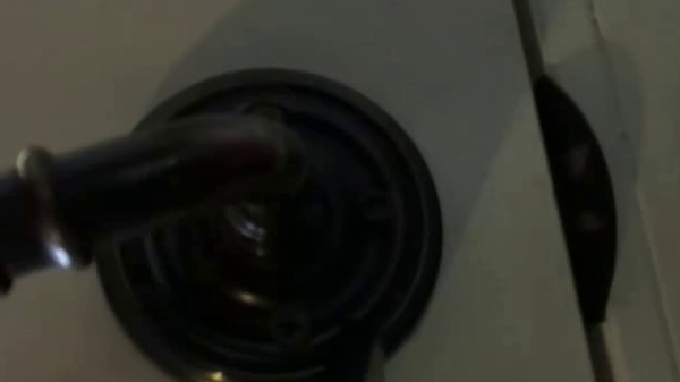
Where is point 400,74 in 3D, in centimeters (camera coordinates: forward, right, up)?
(18.5, 1.4, 2.6)

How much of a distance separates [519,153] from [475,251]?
2.5 cm

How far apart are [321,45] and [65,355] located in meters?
0.082

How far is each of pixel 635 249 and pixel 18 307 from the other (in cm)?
12.9

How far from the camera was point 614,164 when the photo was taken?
0.612ft

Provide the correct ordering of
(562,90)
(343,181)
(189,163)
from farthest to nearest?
(562,90)
(343,181)
(189,163)

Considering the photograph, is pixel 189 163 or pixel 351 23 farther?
pixel 351 23

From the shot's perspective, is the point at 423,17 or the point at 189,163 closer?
the point at 189,163

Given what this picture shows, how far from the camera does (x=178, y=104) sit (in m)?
0.171

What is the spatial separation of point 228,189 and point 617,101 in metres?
0.112

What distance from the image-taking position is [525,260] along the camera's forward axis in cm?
17.8

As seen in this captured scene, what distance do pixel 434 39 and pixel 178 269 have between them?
77 millimetres

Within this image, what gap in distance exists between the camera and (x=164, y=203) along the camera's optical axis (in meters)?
0.110

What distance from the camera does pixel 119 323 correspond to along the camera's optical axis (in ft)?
0.538

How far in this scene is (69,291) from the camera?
6.66 inches

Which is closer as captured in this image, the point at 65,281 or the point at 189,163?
the point at 189,163

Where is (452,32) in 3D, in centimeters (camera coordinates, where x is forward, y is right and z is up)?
(19.0, 2.6, 3.6)

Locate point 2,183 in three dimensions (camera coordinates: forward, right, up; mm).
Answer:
(104, -39, 1)

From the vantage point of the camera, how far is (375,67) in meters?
0.185

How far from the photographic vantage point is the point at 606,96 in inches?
7.48

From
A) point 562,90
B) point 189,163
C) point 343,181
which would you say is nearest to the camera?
point 189,163

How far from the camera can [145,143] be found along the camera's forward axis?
10.9 cm

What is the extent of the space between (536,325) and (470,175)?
0.036 m
